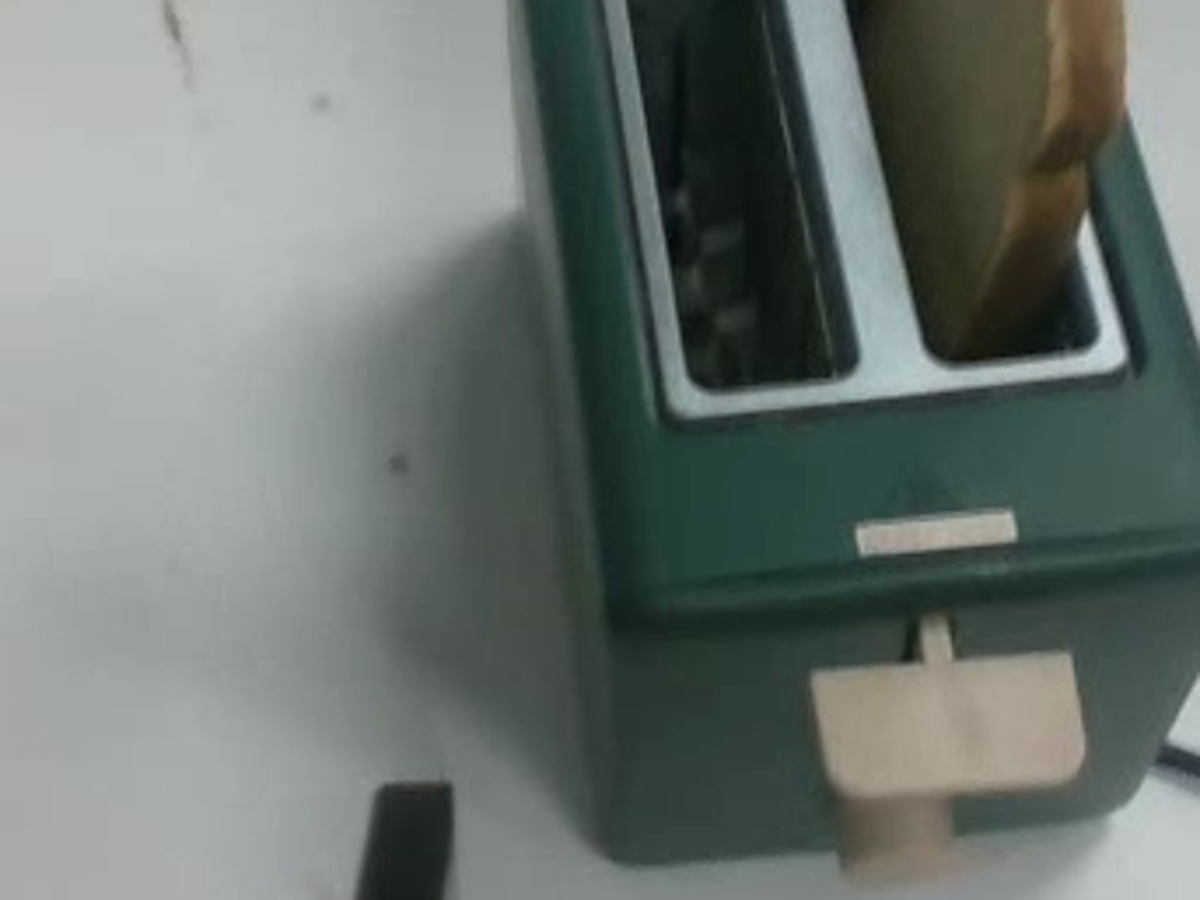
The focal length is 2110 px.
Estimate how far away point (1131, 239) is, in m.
0.44
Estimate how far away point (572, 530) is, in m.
0.49
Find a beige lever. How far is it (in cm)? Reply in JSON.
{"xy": [942, 740], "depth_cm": 39.6}
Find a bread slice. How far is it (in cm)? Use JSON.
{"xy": [995, 64], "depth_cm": 44.0}
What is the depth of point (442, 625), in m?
0.57
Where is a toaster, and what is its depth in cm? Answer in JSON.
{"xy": [890, 323], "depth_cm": 42.6}
